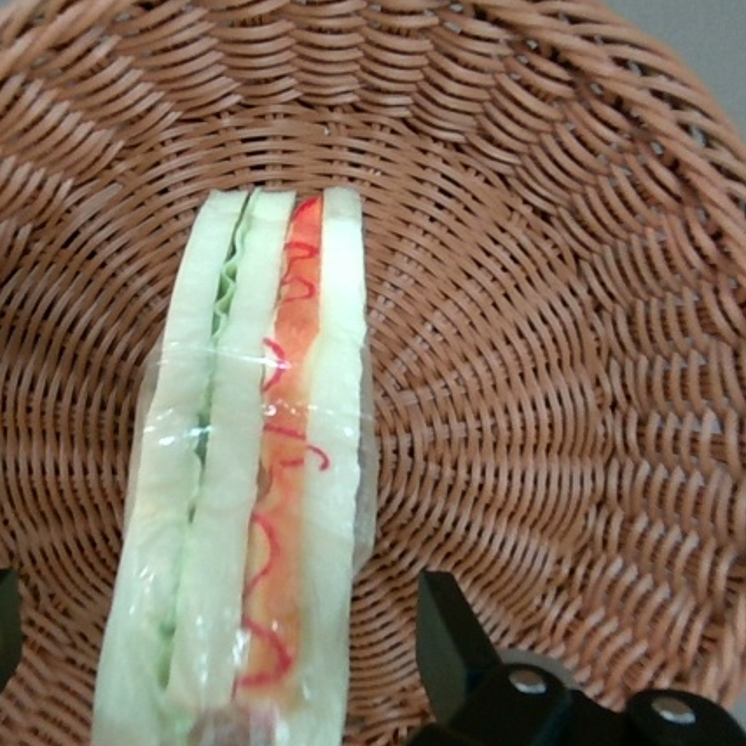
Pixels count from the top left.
The Euclidean distance from the gripper fingertips to the sandwich at (248, 497) is 0.034 meters.
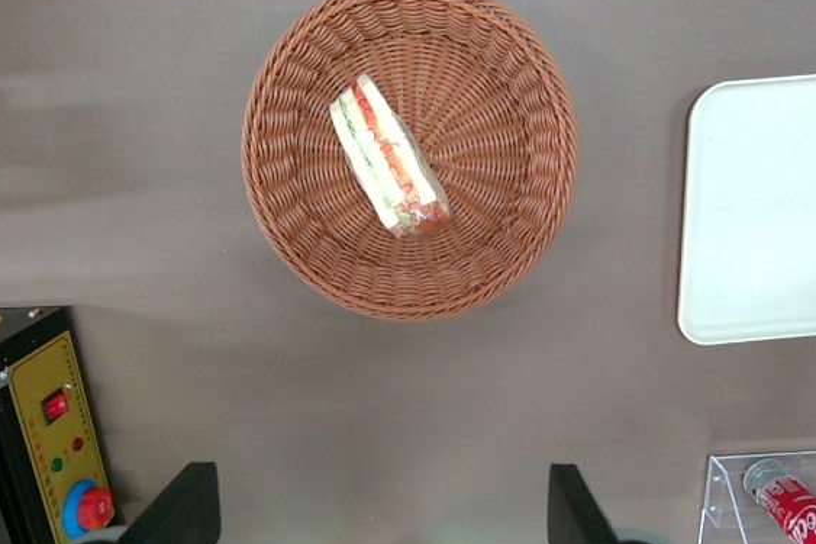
The Euclidean distance from the gripper fingertips to the sandwich at (387, 155) is 0.329 meters.
